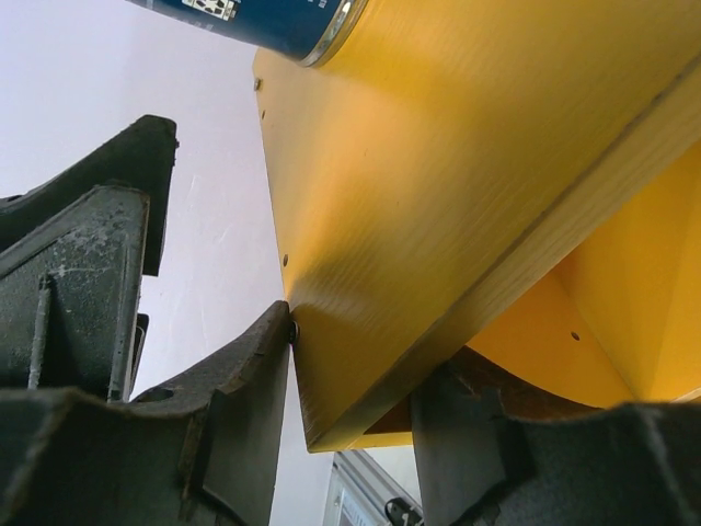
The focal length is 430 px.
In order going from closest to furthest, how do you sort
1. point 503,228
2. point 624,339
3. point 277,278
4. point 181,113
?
point 503,228 < point 624,339 < point 181,113 < point 277,278

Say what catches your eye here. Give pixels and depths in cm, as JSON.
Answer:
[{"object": "yellow panel", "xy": [460, 164], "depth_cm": 8.0}]

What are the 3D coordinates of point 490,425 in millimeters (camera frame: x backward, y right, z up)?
(-63, 20, -24)

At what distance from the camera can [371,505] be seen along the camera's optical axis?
0.69 m

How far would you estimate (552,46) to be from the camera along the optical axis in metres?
0.07

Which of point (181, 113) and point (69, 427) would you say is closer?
point (69, 427)

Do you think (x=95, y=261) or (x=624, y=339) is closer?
(x=95, y=261)

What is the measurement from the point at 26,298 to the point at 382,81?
116 mm

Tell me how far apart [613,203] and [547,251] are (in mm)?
12

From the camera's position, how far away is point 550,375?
0.584ft

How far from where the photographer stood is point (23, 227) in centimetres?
18.0

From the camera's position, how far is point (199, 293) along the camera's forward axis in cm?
68.8

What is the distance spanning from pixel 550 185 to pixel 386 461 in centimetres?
70.1

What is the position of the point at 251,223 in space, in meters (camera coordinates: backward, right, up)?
(-0.714, -0.171, 0.066)

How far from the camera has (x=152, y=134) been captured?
0.593ft

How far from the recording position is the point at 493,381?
82 millimetres

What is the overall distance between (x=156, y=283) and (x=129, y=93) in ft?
0.92

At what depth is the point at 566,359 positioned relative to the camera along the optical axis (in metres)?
0.19
